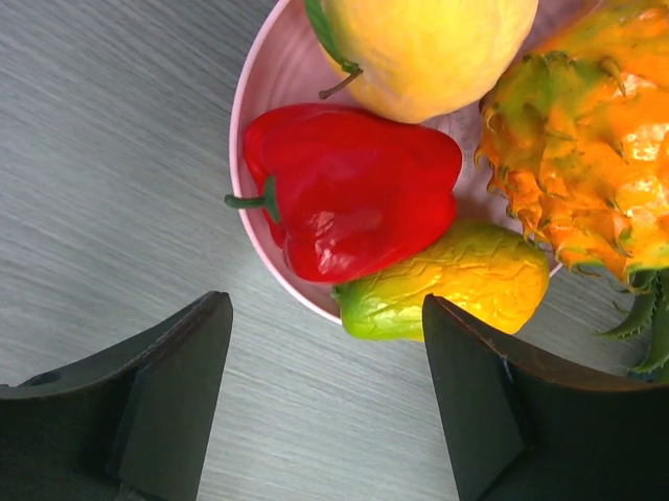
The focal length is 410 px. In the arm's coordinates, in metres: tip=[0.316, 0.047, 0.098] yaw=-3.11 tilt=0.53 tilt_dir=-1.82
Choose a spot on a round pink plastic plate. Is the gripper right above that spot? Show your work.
Round pink plastic plate: at (286, 70)
Spot straight below the gripper: (319, 282)
Gap right in the image ≈ -0.006 m
Gap up in the image ≈ 0.081 m
Image right, in the arm's axes = (cos(yaw), sin(yaw)) = (cos(-3.11), sin(-3.11)) = (-1.000, -0.032)
Image up, in the arm's axes = (-sin(yaw), cos(yaw)) = (0.032, -1.000)
Move = gap right × image right + gap up × image up = -0.006 × (-1.000, -0.032) + 0.081 × (0.032, -1.000) = (0.009, -0.081) m
Goal = tip + move = (0.316, 0.047) + (0.009, -0.081) = (0.325, -0.034) m
Distance to move = √(0.009² + (-0.081)²) = 0.081 m
Lined up (within 0.02 m)? 0.081 ≥ 0.02, so no
